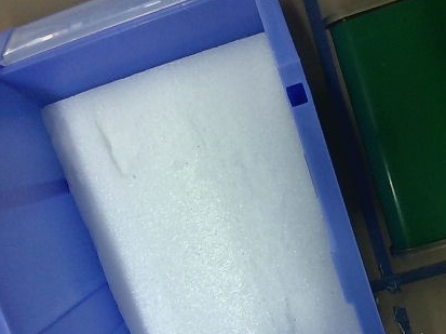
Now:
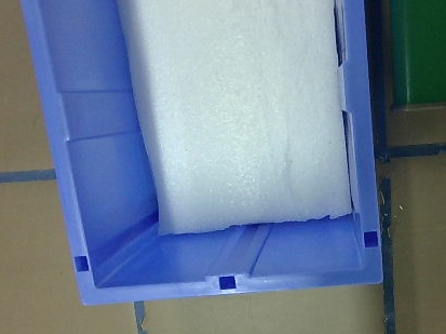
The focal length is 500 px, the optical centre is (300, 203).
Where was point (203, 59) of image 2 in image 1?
[176, 236]
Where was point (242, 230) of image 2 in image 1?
out of view
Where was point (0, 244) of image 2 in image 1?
out of view
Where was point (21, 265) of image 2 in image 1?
out of view
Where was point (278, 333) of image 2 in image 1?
out of view
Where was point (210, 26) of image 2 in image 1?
[176, 201]
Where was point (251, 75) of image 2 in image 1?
[231, 241]
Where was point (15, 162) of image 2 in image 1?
out of view
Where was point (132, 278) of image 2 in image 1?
out of view
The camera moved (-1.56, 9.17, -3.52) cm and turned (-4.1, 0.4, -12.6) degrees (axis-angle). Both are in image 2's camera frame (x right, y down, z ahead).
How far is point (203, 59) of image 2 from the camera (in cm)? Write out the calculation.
Same point in image 1: (176, 236)
Lens distortion: small
With the camera's turn undone = (176, 236) rotated by (4.1, -0.4, 12.6) degrees = (172, 172)
Parallax in y = 172 − 59 = 113 px
Pixels from centre = 172 − 203 = -31 px
Depth = (focal length × move down − pixels from centre × move ahead) / parallax = (500 × 9.17 − (-31) × (-3.52)) / 113 = (4585 − 109.12) / 113 = 4475.88 / 113 = 39.6 cm
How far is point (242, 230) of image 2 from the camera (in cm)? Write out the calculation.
Same point in image 1: out of view, so can't triangulate
Depth by eye ≈ 41.8 cm
